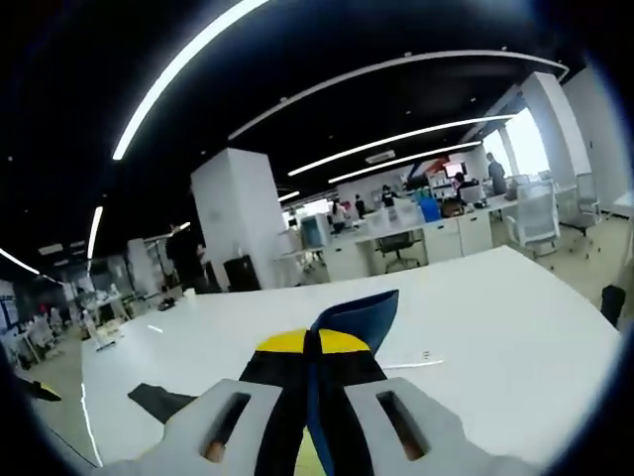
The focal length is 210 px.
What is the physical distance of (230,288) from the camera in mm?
2900

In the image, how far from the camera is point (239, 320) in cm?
83.4

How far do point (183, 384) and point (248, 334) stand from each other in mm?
315

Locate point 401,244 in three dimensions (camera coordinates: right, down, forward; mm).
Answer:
(1344, 87, 2974)

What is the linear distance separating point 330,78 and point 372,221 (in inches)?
73.61

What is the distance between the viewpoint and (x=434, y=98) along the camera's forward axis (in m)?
2.90

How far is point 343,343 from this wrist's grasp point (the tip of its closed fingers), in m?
0.04

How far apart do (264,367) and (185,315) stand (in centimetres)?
129.5

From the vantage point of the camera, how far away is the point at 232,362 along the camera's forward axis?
1.669 ft

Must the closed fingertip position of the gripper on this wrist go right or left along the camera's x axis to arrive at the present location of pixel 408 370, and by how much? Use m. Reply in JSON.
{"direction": "right", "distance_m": 0.178}

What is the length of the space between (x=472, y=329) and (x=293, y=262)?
334.0 centimetres

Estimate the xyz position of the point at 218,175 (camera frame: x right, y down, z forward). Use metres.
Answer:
(-1.472, -0.995, 2.946)

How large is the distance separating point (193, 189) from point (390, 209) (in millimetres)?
3193

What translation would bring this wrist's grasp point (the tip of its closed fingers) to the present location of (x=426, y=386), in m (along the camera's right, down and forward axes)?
(0.191, 0.207, 0.135)

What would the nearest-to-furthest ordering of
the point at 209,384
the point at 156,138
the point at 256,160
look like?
the point at 209,384
the point at 156,138
the point at 256,160

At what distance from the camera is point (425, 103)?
10.168 feet

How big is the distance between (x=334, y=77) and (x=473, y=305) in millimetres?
2716

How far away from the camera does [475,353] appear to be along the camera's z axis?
274 mm

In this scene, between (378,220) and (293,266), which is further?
(293,266)

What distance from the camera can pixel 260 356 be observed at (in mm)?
79

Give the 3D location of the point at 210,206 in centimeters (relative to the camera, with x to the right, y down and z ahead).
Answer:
(-166.1, -51.9, 310.8)

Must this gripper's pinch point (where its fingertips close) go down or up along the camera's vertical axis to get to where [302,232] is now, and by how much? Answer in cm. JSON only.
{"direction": "up", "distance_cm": 13.4}

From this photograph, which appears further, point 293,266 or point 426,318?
point 293,266

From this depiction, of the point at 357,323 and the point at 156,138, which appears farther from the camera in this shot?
the point at 156,138

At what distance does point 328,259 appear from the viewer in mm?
2442

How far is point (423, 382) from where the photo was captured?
0.905 feet

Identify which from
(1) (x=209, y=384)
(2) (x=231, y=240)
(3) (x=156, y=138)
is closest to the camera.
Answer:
(1) (x=209, y=384)
